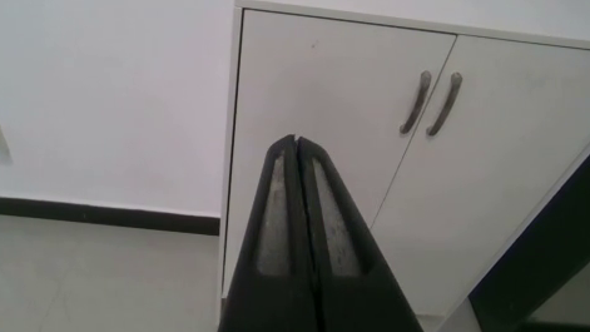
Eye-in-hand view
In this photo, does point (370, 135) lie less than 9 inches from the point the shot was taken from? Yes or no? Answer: No
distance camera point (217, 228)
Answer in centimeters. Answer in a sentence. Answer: The estimated depth of point (217, 228) from the camera is 105.2 centimeters.
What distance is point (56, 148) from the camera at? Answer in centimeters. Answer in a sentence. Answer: Point (56, 148) appears at a camera distance of 86.4 centimeters.
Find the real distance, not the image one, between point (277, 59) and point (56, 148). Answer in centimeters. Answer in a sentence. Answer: Measured point to point, point (277, 59) and point (56, 148) are 66.1 centimeters apart.
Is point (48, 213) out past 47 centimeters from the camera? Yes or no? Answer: Yes
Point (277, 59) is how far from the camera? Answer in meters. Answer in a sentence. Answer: Point (277, 59) appears at a camera distance of 0.445 meters.
